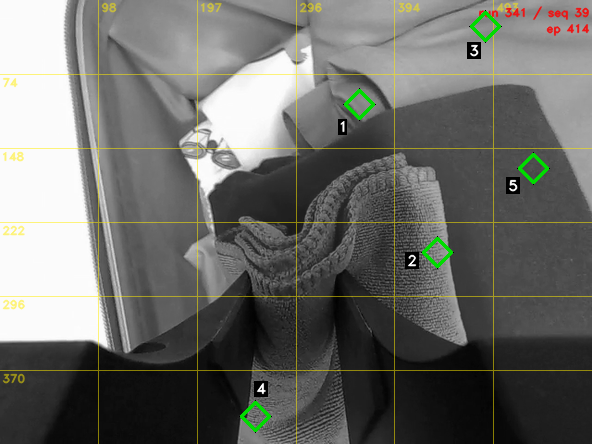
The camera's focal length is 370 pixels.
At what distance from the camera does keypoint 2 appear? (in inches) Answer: approximately 5.0 inches
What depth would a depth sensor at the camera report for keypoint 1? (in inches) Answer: approximately 7.0 inches
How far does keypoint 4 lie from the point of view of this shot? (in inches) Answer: approximately 4.8 inches
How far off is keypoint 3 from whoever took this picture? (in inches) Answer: approximately 7.7 inches
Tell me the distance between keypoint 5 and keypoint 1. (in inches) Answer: approximately 3.2 inches
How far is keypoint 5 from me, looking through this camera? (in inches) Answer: approximately 5.6 inches
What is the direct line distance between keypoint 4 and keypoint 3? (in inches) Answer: approximately 8.6 inches
